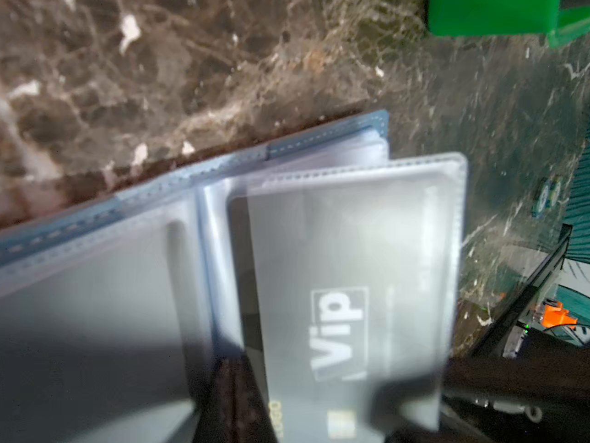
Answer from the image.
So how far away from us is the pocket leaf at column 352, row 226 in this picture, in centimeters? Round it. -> approximately 8 centimeters
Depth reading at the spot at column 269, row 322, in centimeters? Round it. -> approximately 9 centimeters
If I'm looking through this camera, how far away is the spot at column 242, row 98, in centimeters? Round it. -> approximately 8 centimeters
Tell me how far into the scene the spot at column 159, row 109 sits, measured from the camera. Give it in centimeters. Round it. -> approximately 6 centimeters
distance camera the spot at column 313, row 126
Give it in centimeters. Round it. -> approximately 10 centimeters
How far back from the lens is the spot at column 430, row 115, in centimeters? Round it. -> approximately 16 centimeters
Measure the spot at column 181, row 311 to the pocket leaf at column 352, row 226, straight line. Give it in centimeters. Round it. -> approximately 5 centimeters
